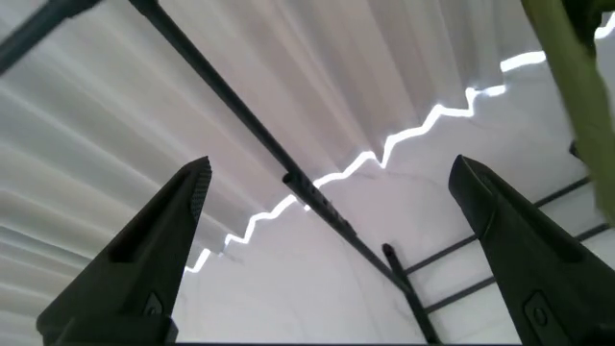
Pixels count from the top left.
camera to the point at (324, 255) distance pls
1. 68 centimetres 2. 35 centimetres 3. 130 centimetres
3
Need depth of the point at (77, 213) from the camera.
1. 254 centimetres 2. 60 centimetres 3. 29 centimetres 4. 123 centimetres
4
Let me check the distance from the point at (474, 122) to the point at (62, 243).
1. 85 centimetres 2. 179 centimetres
2
